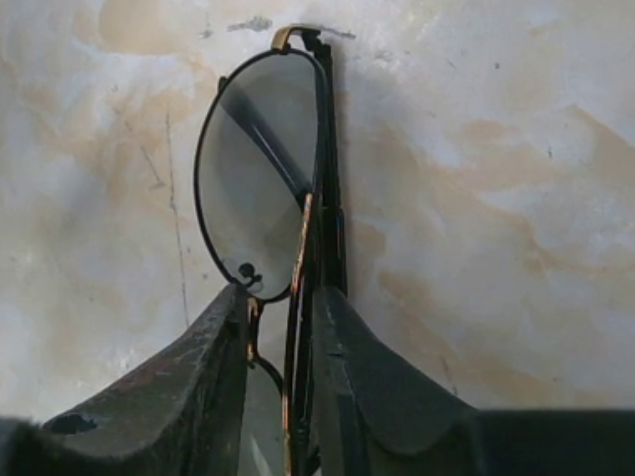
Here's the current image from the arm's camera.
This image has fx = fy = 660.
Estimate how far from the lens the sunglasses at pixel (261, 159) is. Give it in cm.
Somewhere near 17.3 centimeters.
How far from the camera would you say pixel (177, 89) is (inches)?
I'd estimate 7.6 inches.
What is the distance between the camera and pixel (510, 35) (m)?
The depth is 0.147 meters.
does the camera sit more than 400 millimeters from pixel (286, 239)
No
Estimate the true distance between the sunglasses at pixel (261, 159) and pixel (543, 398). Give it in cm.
The distance is about 9.0 centimeters.
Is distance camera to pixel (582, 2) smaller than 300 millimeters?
Yes
